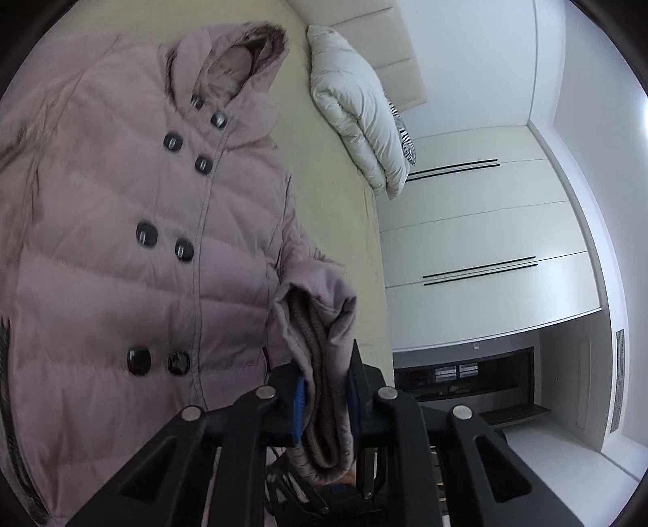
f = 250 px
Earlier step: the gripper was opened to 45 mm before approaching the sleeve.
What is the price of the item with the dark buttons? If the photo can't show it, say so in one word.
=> Unknown
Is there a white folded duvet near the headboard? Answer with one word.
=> Yes
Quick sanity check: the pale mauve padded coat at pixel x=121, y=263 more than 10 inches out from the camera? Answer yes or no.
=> no
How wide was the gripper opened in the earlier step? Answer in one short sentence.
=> The gripper was opened to 45 mm.
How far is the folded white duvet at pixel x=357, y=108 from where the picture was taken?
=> It's 31.1 inches away.
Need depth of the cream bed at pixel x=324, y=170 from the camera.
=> Looks like 28.4 inches.
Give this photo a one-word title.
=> Coat
